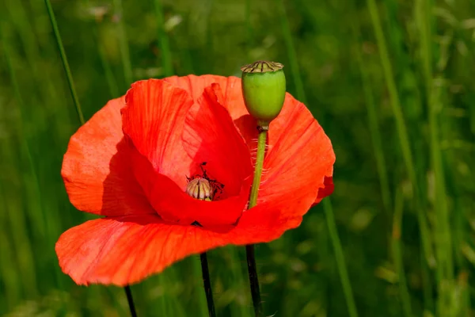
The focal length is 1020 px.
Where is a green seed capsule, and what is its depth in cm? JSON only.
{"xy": [264, 89], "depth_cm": 25.5}
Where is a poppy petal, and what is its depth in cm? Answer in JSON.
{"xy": [150, 246], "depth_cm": 24.9}
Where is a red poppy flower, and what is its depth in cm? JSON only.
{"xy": [160, 166], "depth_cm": 29.1}
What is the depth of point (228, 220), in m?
0.26
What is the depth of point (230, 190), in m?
0.29
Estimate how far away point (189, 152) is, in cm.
29.6
